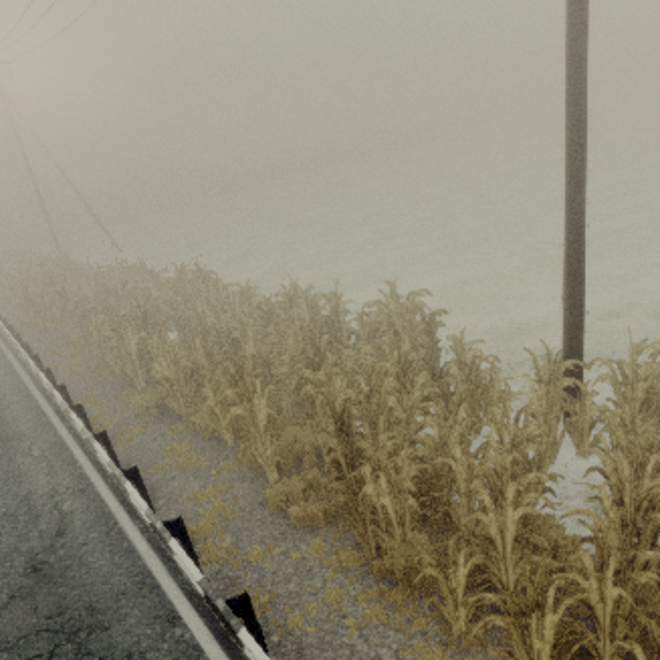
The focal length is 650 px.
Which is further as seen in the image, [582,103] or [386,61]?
[386,61]

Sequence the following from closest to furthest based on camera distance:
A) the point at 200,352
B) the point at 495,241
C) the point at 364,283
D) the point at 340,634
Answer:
1. the point at 340,634
2. the point at 200,352
3. the point at 364,283
4. the point at 495,241

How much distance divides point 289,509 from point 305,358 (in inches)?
136

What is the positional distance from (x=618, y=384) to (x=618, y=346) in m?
4.57

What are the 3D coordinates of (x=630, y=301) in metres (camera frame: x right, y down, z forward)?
(6.89, -0.51, 15.63)

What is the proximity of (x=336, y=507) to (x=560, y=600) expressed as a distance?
335cm

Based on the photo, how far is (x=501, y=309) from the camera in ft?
56.0

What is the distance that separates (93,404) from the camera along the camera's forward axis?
15.3 metres

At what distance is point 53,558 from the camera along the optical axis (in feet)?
28.9

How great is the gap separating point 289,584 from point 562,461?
15.1ft

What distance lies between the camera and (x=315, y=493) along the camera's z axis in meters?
9.37

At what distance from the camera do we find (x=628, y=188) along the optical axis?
28340 mm

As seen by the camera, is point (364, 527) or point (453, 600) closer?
point (453, 600)

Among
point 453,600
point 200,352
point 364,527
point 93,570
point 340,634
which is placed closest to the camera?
point 453,600

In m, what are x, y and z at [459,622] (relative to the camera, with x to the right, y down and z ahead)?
(1.28, 2.91, 6.09)

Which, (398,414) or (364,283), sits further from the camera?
(364,283)

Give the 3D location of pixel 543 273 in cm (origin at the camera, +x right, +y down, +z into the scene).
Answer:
(606, -144, 1936)

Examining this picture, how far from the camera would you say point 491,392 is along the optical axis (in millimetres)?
10626

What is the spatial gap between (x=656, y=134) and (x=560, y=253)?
2234cm

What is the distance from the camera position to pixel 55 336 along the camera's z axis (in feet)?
78.3
